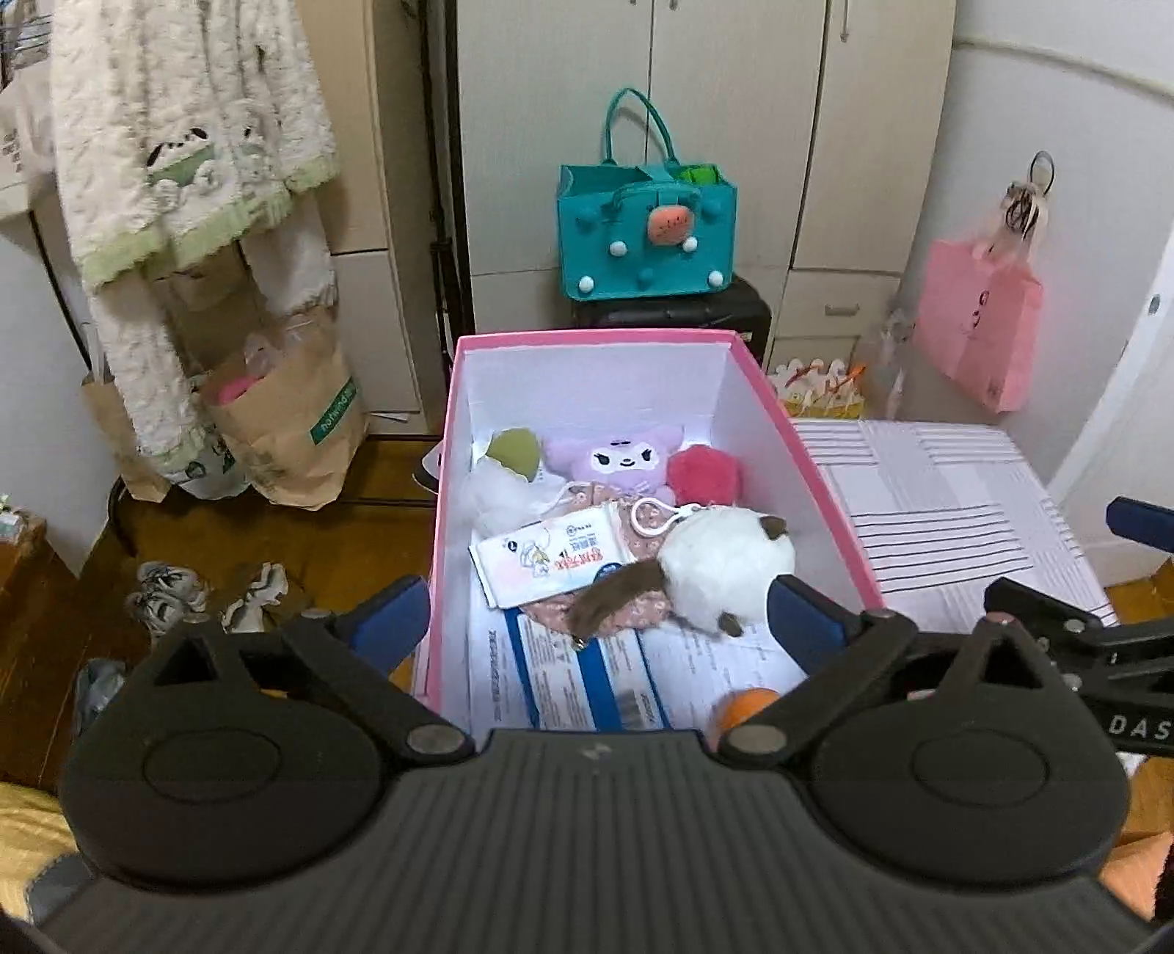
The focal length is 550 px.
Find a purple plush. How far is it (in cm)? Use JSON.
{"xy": [633, 465], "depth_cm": 38.4}
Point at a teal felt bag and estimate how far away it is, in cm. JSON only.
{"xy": [650, 230], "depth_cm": 79.7}
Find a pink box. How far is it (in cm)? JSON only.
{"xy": [593, 382], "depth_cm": 40.4}
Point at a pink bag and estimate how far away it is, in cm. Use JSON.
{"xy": [980, 306], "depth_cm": 84.6}
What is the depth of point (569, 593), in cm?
31.3
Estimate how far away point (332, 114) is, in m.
0.83
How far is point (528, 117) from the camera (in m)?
0.83
